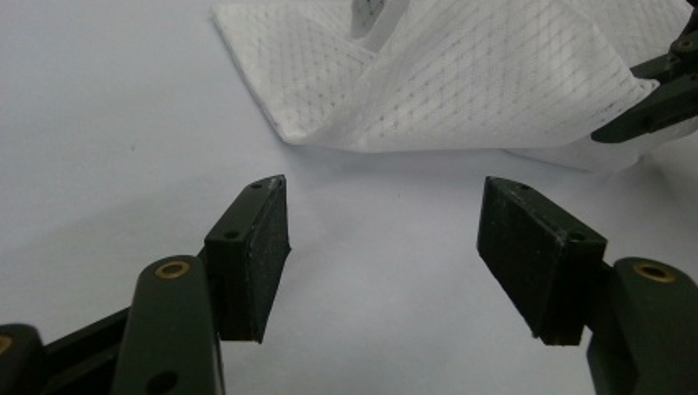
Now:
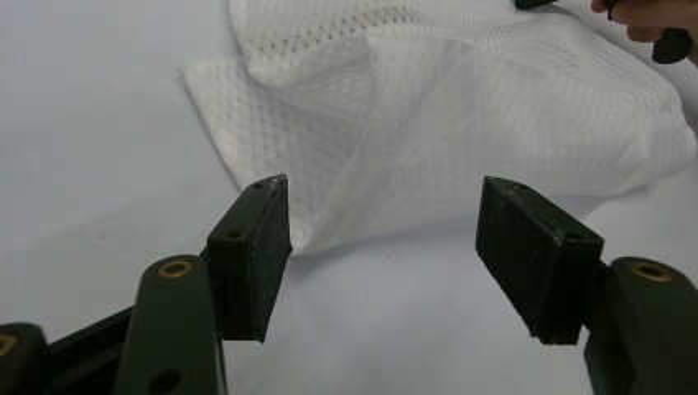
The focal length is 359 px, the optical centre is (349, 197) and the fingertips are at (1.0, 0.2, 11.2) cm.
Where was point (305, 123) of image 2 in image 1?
[334, 58]
